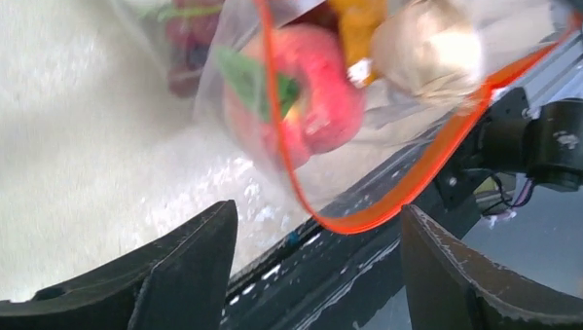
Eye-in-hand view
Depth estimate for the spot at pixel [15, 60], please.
10.3 inches.

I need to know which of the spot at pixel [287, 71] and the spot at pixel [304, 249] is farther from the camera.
The spot at pixel [304, 249].

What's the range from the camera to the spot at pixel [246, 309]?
14.0 inches.

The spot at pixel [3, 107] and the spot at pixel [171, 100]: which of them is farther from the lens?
The spot at pixel [171, 100].

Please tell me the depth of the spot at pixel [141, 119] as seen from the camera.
11.9 inches.

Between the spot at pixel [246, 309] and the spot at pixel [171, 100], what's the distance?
6.9 inches.

